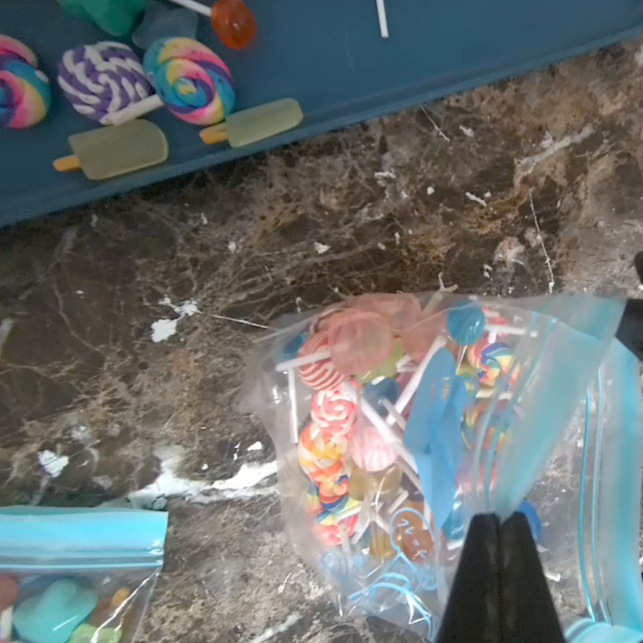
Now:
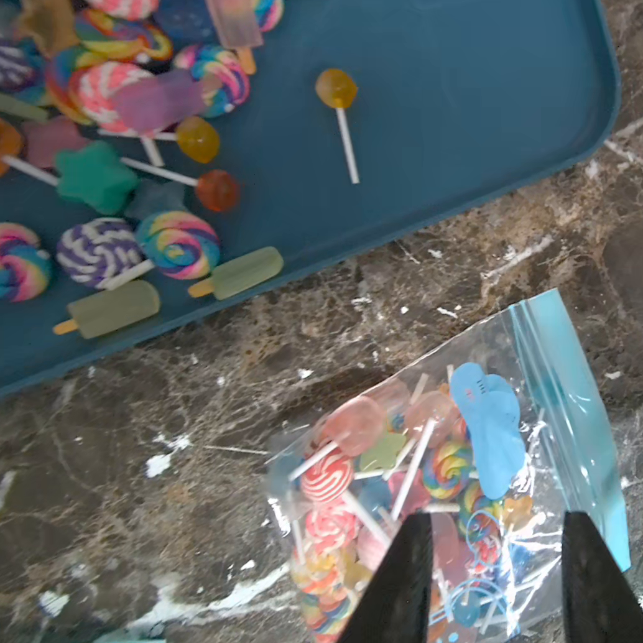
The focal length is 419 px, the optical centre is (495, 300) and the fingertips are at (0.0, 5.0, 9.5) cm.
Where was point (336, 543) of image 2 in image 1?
[343, 430]
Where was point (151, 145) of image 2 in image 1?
out of view
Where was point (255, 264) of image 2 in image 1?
[273, 114]
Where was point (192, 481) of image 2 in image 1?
[199, 351]
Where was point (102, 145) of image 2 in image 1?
out of view
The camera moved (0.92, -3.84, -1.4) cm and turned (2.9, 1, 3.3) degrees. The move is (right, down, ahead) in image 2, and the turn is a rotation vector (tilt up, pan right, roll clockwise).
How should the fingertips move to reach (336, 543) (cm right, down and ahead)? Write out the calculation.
In image 1: (343, 430)
Lens distortion: small, but non-square pixels can throw off triangulation
Estimated depth ~ 17.8 cm
Right of the camera ~ -6.7 cm
Down from the camera ~ 9.7 cm
Offset = (right, down, depth) - fingertips = (-6.7, 9.7, 17.8) - (0.0, 5.0, 9.5) = (-6.7, 4.7, 8.3) cm
Between the fingers? no
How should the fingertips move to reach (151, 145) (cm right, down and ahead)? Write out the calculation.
In image 1: out of view, so can't triangulate
Estimated depth ~ 15.7 cm
Right of the camera ~ -12.9 cm
Down from the camera ~ -5.5 cm
Offset = (right, down, depth) - fingertips = (-12.9, -5.5, 15.7) - (0.0, 5.0, 9.5) = (-12.9, -10.5, 6.2) cm
Between the fingers? no
